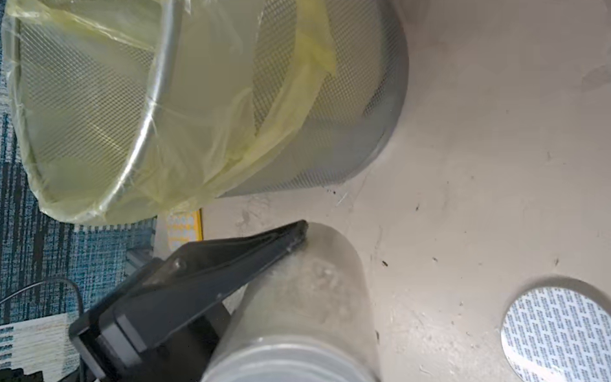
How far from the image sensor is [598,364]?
0.33m

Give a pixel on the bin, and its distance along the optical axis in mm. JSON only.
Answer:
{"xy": [342, 98], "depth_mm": 361}

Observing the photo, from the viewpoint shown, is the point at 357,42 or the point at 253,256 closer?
the point at 253,256

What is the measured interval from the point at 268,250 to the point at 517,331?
283 millimetres

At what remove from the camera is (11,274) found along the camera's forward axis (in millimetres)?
674

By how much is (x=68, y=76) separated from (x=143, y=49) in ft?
0.24

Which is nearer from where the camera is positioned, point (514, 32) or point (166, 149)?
point (166, 149)

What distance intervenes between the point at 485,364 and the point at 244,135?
286 millimetres

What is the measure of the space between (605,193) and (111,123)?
1.393ft

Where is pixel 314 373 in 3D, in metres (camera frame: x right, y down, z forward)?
(0.002, 0.041, 0.105)

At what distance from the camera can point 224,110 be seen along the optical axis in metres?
0.25

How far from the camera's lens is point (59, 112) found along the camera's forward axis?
388 millimetres

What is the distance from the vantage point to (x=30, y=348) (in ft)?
2.38

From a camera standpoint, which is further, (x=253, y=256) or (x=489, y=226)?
(x=489, y=226)

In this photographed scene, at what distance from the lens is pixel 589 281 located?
34.2 centimetres

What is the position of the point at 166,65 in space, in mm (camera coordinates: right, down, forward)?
(-70, -58, 217)

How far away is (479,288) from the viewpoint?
0.40 m

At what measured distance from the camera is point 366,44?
0.37 meters

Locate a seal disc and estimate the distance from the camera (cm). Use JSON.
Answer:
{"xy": [564, 341], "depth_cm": 34.8}
